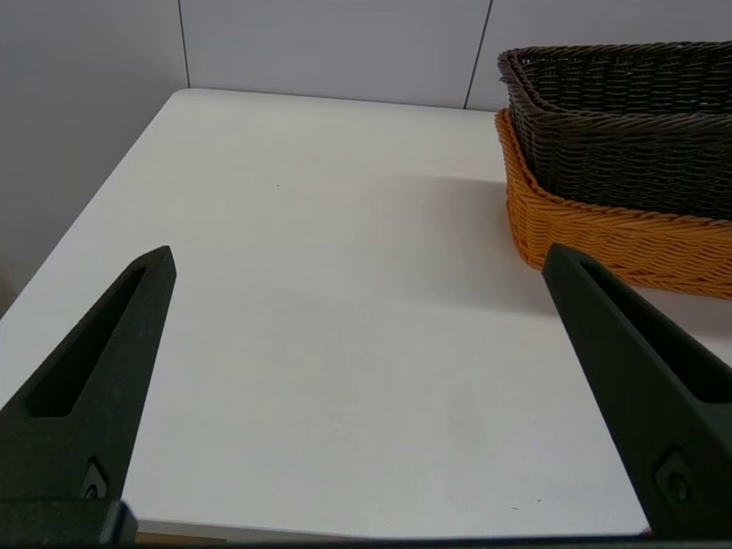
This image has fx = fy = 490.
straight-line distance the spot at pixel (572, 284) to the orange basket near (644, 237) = 34.4 cm
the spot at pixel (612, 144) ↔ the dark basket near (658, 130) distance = 3.0 cm
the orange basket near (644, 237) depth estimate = 40.9 cm
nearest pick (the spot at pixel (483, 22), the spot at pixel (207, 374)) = The spot at pixel (207, 374)
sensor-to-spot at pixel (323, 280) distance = 41.9 cm
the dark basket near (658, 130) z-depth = 37.1 cm
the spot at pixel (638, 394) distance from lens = 9.1 cm
